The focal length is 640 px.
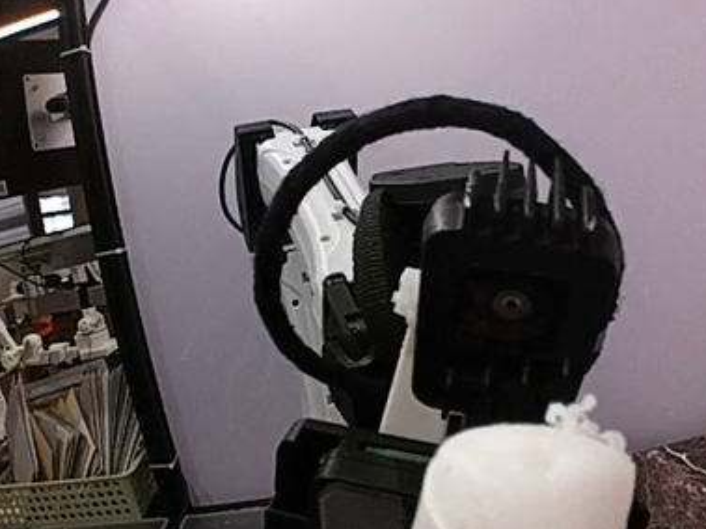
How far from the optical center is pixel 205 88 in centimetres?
73.1

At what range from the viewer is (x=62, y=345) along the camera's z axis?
1157 mm

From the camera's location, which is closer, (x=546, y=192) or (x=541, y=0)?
(x=546, y=192)

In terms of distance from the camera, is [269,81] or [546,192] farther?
[269,81]

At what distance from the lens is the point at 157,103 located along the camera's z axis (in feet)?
2.405

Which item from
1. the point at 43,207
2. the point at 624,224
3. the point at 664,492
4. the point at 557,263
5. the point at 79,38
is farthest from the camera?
the point at 43,207

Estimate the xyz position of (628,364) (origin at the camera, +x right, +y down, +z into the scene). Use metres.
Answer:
(0.361, 0.126, 0.776)

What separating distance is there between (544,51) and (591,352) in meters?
0.696

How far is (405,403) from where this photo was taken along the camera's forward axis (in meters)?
0.173

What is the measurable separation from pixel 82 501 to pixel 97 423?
0.387 feet

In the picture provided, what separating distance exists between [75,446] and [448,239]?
83.0 cm

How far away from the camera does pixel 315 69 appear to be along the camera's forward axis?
72.9 cm

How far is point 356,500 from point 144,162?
67.7 centimetres

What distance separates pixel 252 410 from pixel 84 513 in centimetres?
28.1

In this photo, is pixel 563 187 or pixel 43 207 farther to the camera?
pixel 43 207

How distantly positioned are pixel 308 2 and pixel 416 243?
594 millimetres

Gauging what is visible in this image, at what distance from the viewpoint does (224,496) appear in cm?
80.6

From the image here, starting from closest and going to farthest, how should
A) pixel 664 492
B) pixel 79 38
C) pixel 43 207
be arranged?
pixel 664 492, pixel 79 38, pixel 43 207

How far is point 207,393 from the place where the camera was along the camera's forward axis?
0.784 m

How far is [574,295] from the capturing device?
4.36 inches

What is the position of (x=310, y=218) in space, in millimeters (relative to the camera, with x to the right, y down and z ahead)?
(-25, -27, 378)

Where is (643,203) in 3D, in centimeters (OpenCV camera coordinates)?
(36.8, -8.1, 75.4)

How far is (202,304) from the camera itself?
769 millimetres
